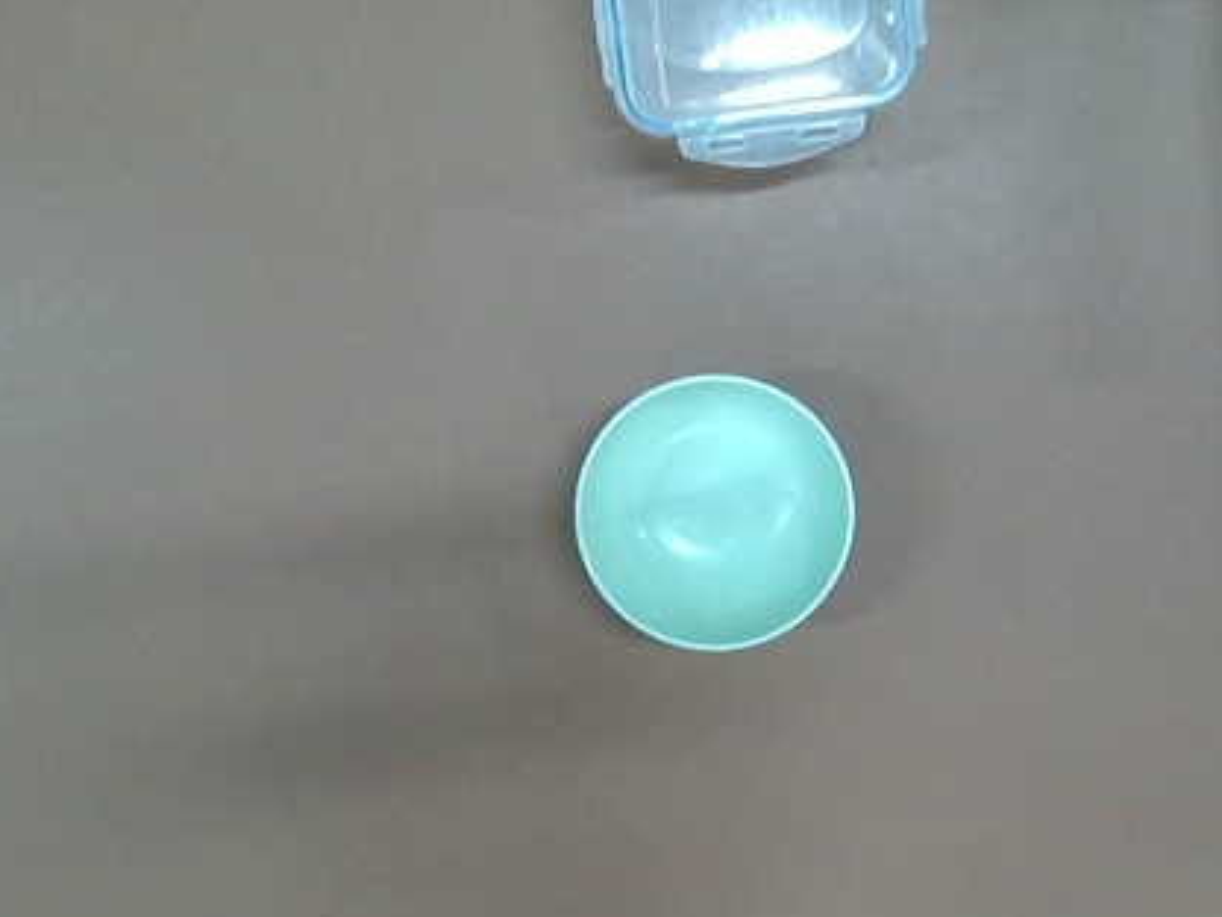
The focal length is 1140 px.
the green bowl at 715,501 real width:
0.136 metres
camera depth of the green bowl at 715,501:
0.581 metres
